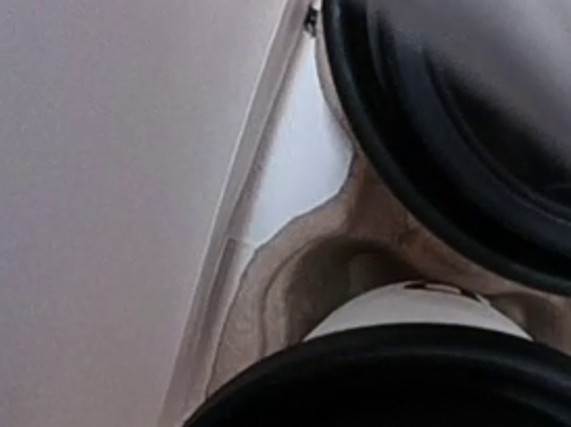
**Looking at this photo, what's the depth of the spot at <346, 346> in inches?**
3.6 inches or so.

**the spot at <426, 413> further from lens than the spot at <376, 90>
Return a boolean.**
false

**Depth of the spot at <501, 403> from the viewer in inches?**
The camera is 3.4 inches from the spot at <501, 403>.

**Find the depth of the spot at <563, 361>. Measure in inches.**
Around 3.5 inches.

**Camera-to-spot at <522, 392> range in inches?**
3.4 inches, roughly.

